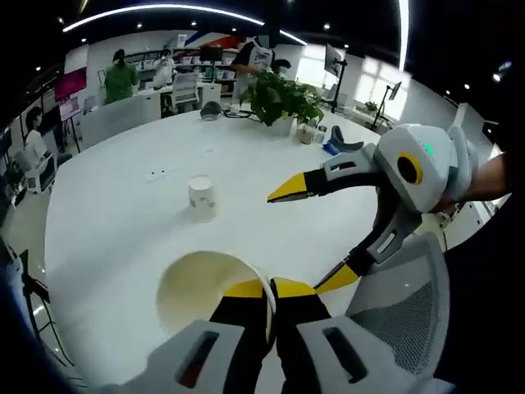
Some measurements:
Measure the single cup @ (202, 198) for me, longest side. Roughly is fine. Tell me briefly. Estimated 10 centimeters.
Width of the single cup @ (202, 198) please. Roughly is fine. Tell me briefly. 5 centimeters wide.
